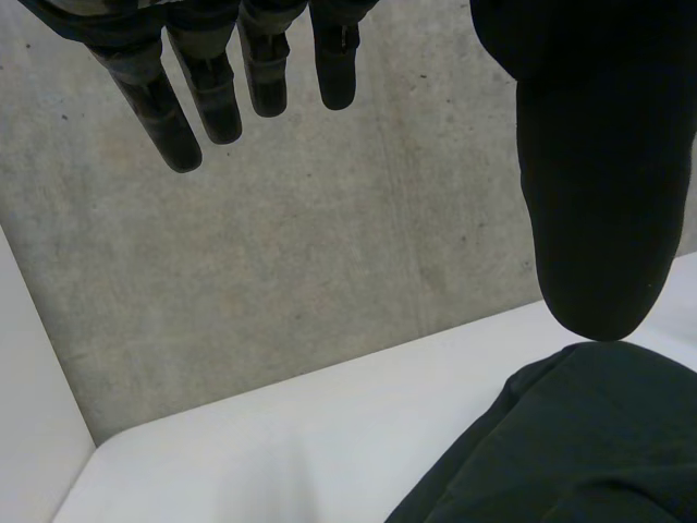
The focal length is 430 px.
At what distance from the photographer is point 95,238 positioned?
0.615 meters

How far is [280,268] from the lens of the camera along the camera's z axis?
681 mm

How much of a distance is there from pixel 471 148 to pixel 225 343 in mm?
514

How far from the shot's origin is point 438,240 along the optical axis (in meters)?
0.731

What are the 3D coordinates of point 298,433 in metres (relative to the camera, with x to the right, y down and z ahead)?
(-0.067, 0.222, 0.564)

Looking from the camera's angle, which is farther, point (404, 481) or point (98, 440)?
point (98, 440)

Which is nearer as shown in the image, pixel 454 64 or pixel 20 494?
pixel 20 494

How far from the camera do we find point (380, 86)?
0.660 metres

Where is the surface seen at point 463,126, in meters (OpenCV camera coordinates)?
(0.187, -0.227, 0.701)

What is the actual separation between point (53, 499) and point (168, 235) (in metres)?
0.366

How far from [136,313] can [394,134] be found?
1.596ft

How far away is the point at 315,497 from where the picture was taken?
44.6 cm

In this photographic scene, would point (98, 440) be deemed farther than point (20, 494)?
Yes

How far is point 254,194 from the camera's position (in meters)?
0.651

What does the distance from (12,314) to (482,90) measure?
2.505 ft

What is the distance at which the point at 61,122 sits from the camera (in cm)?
57.8

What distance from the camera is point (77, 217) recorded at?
1.986 ft

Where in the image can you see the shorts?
[566, 447]
